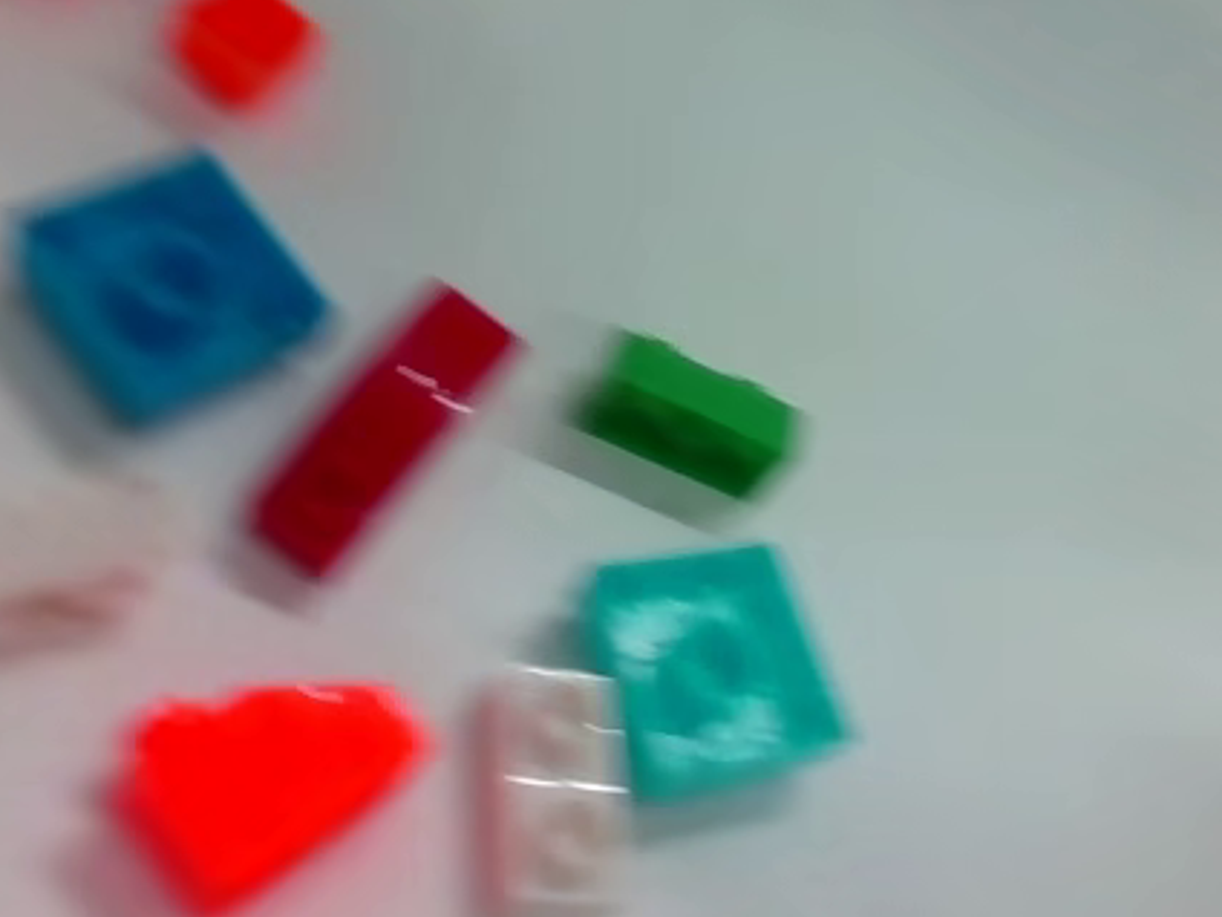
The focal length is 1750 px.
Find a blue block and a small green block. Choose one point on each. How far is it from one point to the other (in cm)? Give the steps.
Blue block: pixel (174, 295), depth ≈ 24.5 cm
Small green block: pixel (698, 635), depth ≈ 24.8 cm
Offset across the image ≈ 8.7 cm
Depth offset = 24.8 - 24.5 = 0.3 cm
Distance = √(offset across the image² + depth offset²) = √(8.7² + 0.3²) = 8.7 cm
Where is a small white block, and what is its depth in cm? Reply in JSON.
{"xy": [557, 800], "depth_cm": 22.5}
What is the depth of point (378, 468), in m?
0.24
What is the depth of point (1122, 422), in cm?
32.4
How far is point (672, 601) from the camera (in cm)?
24.9
